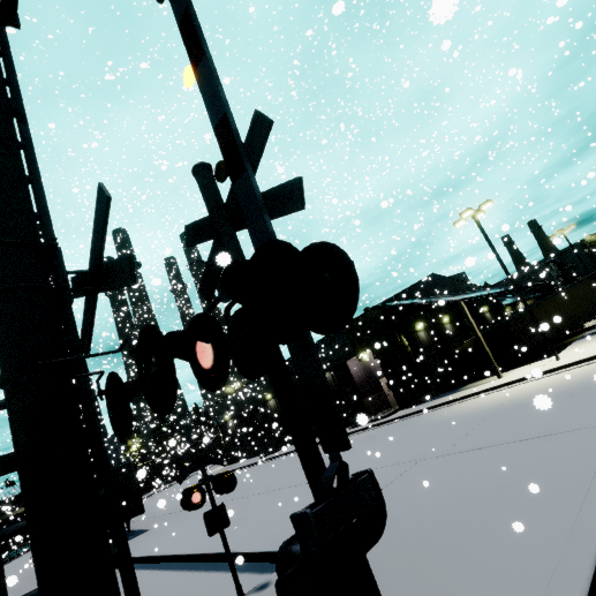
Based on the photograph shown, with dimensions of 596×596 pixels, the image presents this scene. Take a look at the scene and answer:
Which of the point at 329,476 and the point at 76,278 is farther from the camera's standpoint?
the point at 76,278

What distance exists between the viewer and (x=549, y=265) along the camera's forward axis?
64016 mm

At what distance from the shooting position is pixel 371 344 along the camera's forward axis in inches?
1149

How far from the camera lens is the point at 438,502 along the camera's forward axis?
7.15m

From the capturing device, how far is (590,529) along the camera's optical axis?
434cm

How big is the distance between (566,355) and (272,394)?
26371mm

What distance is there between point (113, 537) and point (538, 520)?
5414mm

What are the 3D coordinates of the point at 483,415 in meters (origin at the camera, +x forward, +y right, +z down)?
(15.04, 7.61, 4.86)

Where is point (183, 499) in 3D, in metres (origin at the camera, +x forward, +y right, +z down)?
(6.68, -2.12, 3.75)

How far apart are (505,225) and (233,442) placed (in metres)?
43.4

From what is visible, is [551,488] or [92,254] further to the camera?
[551,488]

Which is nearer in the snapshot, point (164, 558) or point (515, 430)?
point (515, 430)

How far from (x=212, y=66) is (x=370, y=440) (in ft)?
67.4

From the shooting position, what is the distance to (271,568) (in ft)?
27.8

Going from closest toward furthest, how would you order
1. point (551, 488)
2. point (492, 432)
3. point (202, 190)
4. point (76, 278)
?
point (202, 190) → point (76, 278) → point (551, 488) → point (492, 432)

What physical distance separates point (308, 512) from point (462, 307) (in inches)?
945

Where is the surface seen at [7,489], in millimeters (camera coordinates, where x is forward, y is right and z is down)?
(64732, -52309, 34504)

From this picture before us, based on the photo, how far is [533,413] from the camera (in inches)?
482

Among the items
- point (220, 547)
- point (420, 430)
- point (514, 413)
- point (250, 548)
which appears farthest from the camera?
point (420, 430)

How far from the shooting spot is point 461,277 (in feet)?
141

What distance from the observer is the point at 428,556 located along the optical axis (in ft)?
17.3

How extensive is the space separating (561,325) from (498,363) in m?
5.65

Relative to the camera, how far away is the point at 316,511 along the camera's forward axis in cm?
248
